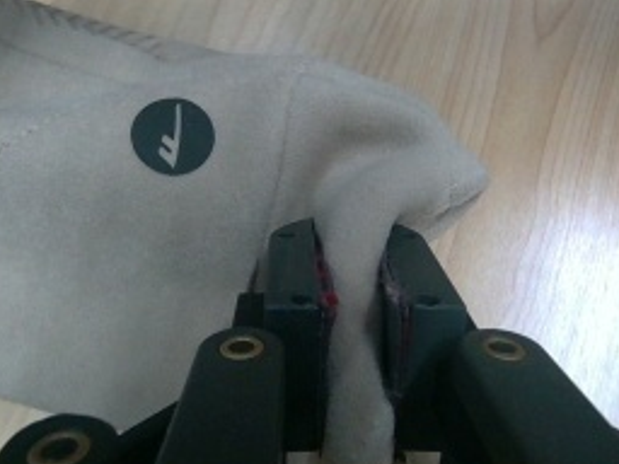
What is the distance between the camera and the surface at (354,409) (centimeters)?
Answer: I'd say 8.4 cm.
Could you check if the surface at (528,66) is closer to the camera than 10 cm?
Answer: nope
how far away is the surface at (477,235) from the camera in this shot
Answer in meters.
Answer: It's about 0.175 m away.
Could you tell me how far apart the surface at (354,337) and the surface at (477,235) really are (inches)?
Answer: About 3.9 in.
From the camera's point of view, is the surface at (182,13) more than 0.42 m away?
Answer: nope
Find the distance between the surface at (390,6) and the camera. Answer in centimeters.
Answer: Looks like 20.9 cm.
